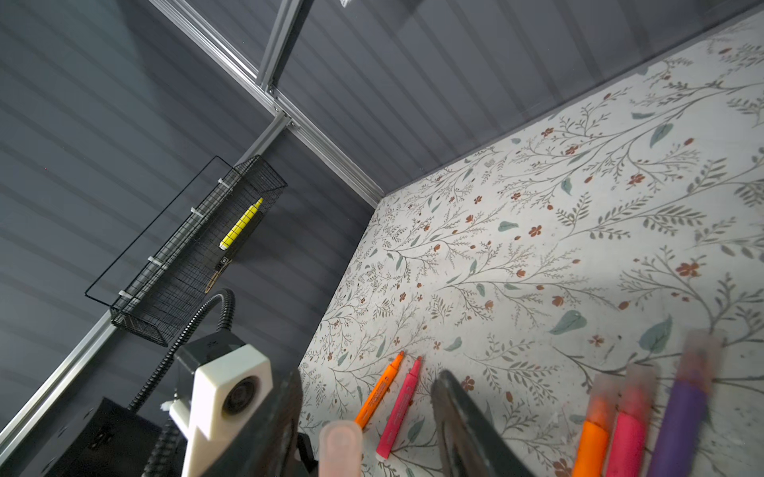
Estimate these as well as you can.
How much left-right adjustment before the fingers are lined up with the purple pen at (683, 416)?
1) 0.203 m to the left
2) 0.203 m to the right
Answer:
2
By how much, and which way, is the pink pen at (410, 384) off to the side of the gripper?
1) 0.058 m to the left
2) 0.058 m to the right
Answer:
2
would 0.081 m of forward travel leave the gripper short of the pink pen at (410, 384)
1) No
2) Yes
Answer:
2
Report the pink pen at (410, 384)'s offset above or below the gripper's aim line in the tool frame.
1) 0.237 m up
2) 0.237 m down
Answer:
2
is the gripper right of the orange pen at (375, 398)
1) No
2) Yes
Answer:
1
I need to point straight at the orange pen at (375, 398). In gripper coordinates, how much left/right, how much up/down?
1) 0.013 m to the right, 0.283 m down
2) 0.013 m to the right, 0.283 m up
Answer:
1
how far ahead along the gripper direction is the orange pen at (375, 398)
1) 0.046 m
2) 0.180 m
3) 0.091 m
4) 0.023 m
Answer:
2
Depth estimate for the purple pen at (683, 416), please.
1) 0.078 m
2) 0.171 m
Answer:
2
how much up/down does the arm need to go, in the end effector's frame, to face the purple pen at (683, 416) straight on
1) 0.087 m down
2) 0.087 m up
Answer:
1
